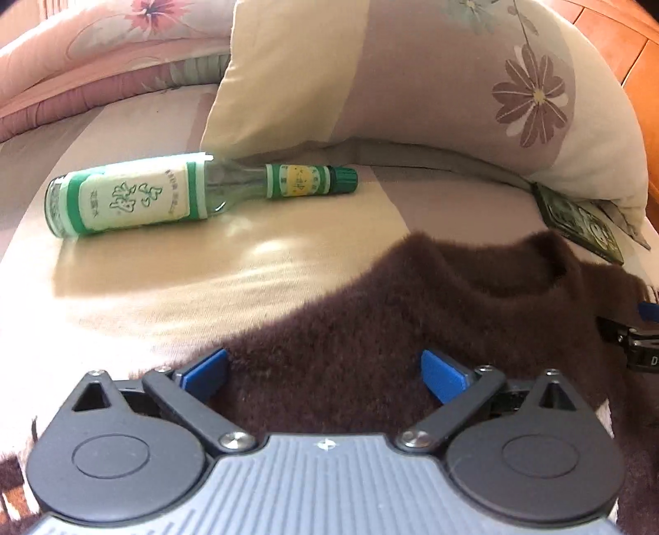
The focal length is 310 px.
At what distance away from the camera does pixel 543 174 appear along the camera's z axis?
25.6 cm

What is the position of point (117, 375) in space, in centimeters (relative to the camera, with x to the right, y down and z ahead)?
(-10.4, 4.8, 11.8)

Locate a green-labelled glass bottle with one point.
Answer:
(165, 198)

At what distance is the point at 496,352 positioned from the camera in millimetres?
144

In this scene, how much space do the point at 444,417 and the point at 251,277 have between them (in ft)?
0.418

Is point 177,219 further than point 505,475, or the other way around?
point 177,219

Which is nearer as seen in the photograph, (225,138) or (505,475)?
(505,475)

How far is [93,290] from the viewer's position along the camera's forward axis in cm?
14.4

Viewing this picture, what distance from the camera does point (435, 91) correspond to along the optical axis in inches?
7.80

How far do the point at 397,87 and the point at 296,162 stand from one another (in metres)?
0.099

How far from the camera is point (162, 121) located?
10.93 inches

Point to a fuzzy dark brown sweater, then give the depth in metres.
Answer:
[412,321], 0.150 metres

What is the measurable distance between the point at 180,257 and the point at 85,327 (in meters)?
0.073

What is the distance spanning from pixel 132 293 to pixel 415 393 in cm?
15.8

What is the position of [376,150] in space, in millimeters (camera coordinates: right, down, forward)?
(39, -107, 242)

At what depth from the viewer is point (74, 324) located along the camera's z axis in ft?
0.420

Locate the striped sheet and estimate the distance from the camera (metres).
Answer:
(124, 288), 0.149 metres

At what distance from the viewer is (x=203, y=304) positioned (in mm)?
152

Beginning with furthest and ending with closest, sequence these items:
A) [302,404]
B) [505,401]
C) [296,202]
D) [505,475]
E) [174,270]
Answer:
[296,202] → [174,270] → [302,404] → [505,401] → [505,475]

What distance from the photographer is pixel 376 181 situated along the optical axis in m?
0.242
